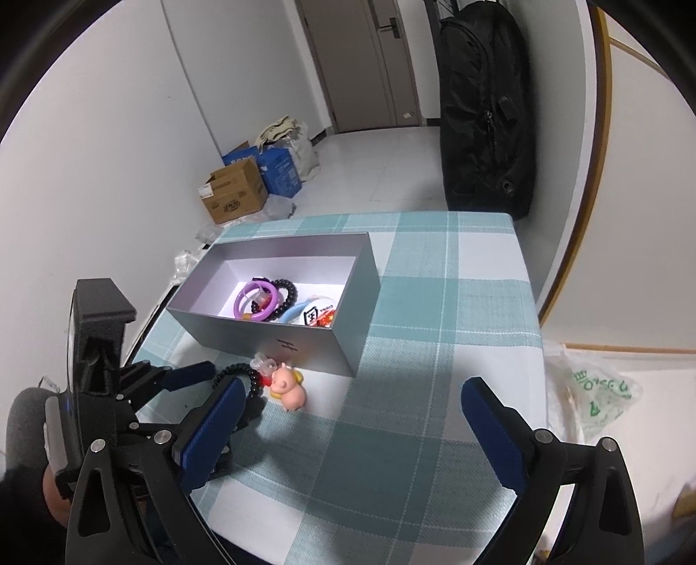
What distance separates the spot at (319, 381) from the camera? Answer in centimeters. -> ~20.1cm.
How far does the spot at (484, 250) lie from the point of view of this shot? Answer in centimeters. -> ~25.2cm.
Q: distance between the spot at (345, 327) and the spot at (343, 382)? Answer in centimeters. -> ~5.0cm.
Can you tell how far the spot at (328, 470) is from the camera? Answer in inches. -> ~6.0in.
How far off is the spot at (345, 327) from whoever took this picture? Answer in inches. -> ~6.8in.
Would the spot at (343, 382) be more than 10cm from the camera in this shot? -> Yes.
